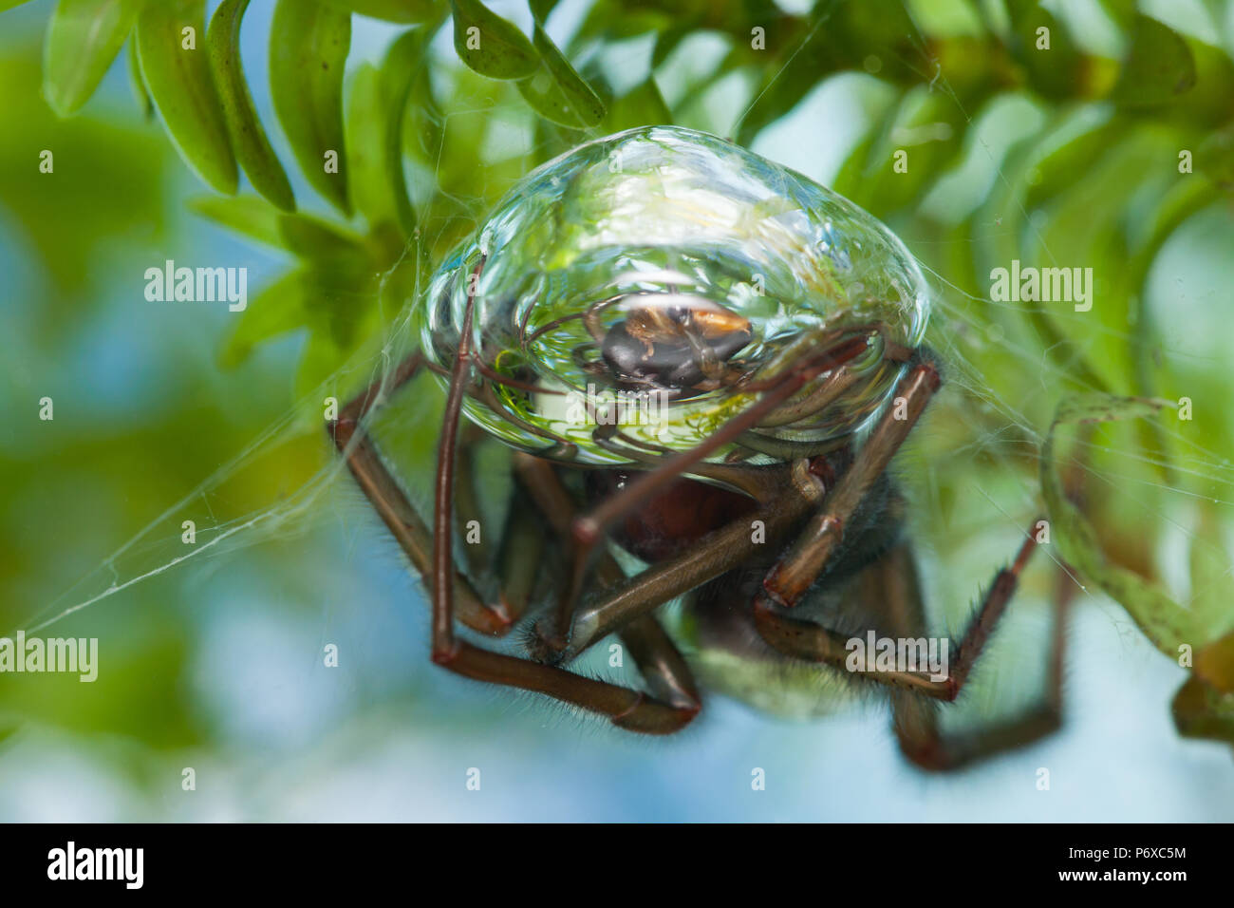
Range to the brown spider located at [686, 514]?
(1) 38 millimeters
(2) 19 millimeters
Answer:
(1)
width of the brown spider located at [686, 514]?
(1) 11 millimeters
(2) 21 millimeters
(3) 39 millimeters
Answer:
(2)
